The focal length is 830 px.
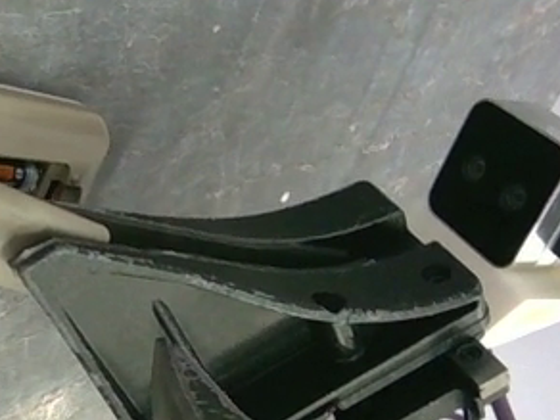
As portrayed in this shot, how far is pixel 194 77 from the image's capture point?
292mm

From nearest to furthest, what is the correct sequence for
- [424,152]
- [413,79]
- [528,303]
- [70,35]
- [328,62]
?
1. [70,35]
2. [528,303]
3. [328,62]
4. [413,79]
5. [424,152]

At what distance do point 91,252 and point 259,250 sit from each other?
5.7 cm

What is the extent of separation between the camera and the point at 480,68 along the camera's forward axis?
0.57m

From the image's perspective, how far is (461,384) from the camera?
0.787ft

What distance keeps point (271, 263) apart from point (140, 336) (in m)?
0.05

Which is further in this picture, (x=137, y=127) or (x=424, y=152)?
(x=424, y=152)

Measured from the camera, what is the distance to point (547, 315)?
0.874ft

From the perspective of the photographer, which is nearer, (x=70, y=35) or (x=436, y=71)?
(x=70, y=35)

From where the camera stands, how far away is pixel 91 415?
35.5cm

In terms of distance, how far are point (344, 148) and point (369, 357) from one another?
22.2 centimetres

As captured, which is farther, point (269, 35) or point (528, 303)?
point (269, 35)

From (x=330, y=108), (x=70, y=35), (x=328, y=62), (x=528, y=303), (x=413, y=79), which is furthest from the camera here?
(x=413, y=79)

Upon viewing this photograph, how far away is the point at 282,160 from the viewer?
1.268 feet

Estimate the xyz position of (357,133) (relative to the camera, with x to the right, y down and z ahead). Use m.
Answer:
(0.037, -0.039, 0.450)

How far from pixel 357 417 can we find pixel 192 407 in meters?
0.13

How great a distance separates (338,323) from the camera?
8.81 inches

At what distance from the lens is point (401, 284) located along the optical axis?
23.3cm

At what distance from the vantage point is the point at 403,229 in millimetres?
255

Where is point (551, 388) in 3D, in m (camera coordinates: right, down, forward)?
(0.250, 0.171, 0.857)

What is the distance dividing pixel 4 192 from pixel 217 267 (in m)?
0.06

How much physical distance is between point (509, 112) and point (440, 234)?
4.7cm

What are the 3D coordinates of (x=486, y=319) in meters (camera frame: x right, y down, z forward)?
(0.054, 0.030, 0.244)
